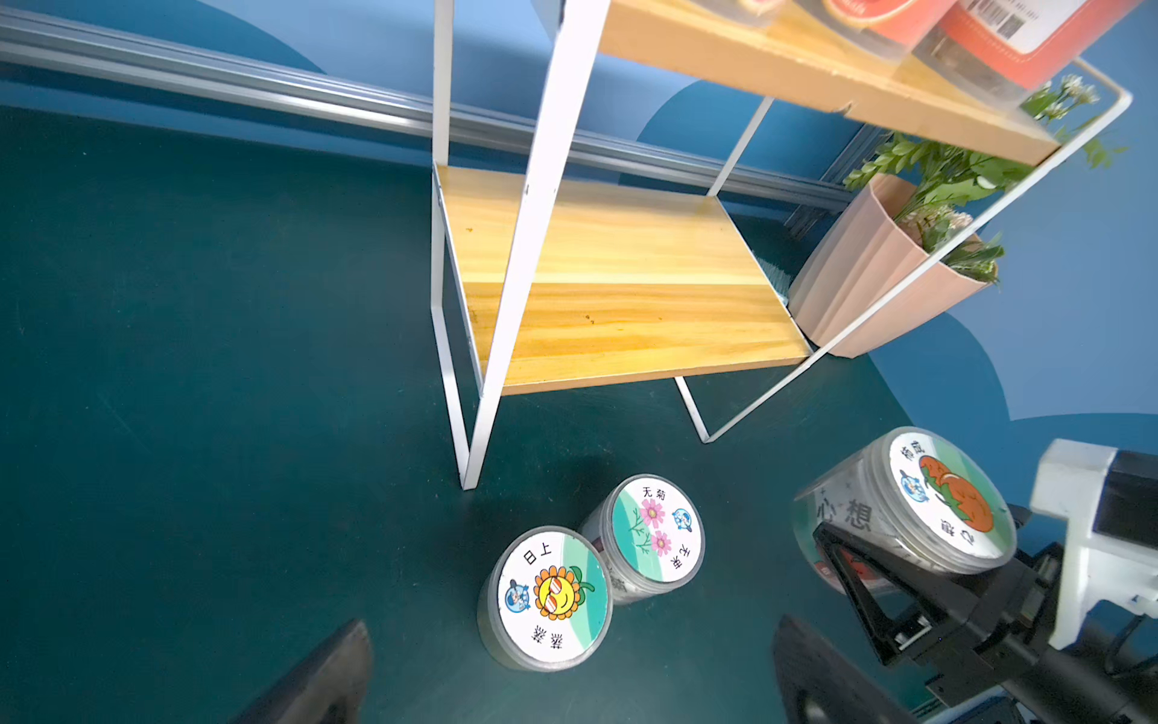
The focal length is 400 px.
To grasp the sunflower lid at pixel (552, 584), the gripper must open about 7.1 cm.
